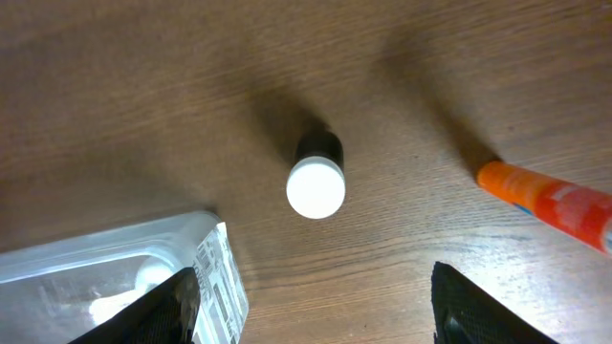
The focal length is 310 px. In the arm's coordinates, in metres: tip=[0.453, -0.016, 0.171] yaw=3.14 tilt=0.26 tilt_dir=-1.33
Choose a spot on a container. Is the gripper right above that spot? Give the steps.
Container: pixel (75, 278)
Going straight down, the gripper lands at: (311, 216)
Error right in the picture ~ -0.241 m
Error up in the picture ~ -0.110 m
Picture right, in the arm's axes = (cos(yaw), sin(yaw)) = (cos(3.14), sin(3.14)) = (-1.000, 0.002)
Picture up, in the arm's axes = (-sin(yaw), cos(yaw)) = (-0.002, -1.000)
Move = error right * picture right + error up * picture up = -0.241 * (-1.000, 0.002) + (-0.110) * (-0.002, -1.000) = (0.241, 0.110) m
Target = tip + move = (0.453, -0.016) + (0.241, 0.110) = (0.694, 0.094) m
Distance to move = sqrt(0.241**2 + 0.110**2) = 0.265 m
Lined up (within 0.02 m)? 0.265 >= 0.02, so no
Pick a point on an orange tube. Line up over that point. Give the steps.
Orange tube: pixel (572, 206)
Going straight down, the gripper lands at: (311, 216)
Error right in the picture ~ 0.139 m
Error up in the picture ~ 0.003 m
Picture right, in the arm's axes = (cos(yaw), sin(yaw)) = (cos(3.14), sin(3.14)) = (-1.000, 0.002)
Picture up, in the arm's axes = (-sin(yaw), cos(yaw)) = (-0.002, -1.000)
Move = error right * picture right + error up * picture up = 0.139 * (-1.000, 0.002) + 0.003 * (-0.002, -1.000) = (-0.139, -0.003) m
Target = tip + move = (0.453, -0.016) + (-0.139, -0.003) = (0.314, -0.019) m
Distance to move = sqrt((-0.139)**2 + (-0.003)**2) = 0.139 m
Lined up to begin with (within 0.02 m)? 0.139 >= 0.02, so no
